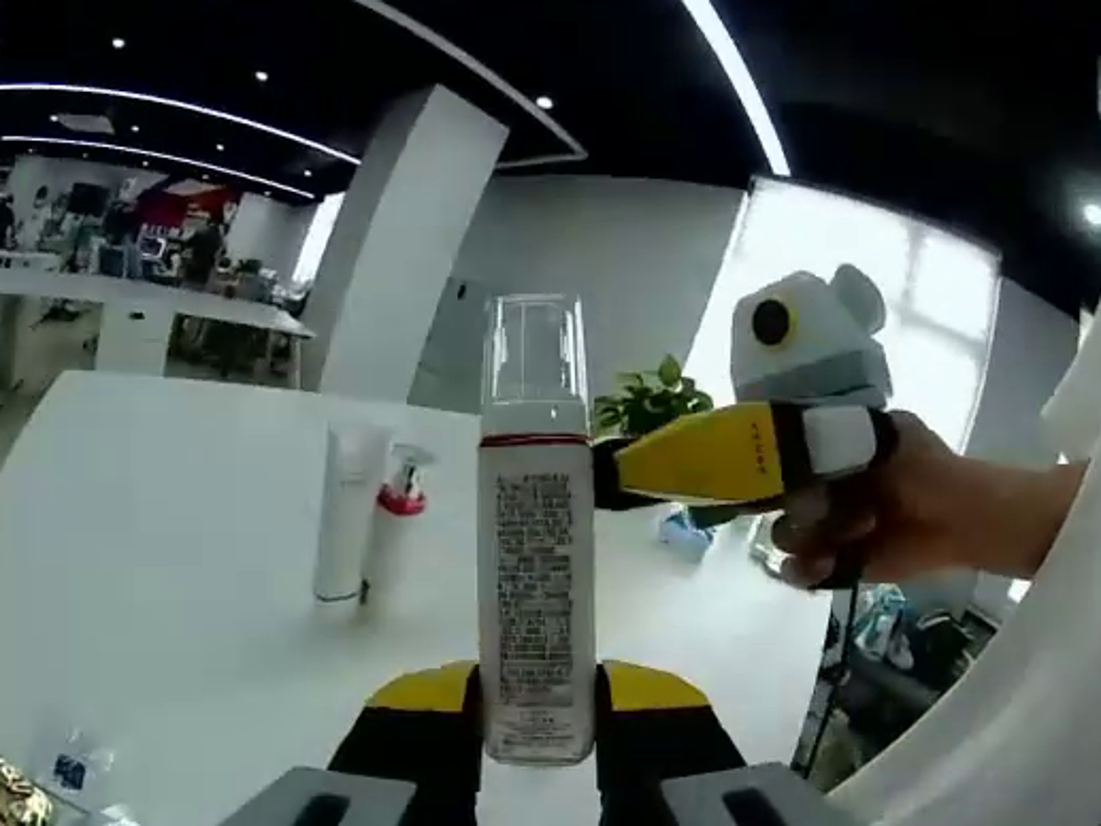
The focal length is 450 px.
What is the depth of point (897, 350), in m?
1.748
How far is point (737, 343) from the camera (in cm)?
20.3
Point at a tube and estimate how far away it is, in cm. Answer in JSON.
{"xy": [346, 516], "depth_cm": 33.6}
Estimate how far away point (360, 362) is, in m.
2.647
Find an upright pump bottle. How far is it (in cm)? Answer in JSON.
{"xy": [535, 556], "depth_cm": 9.9}
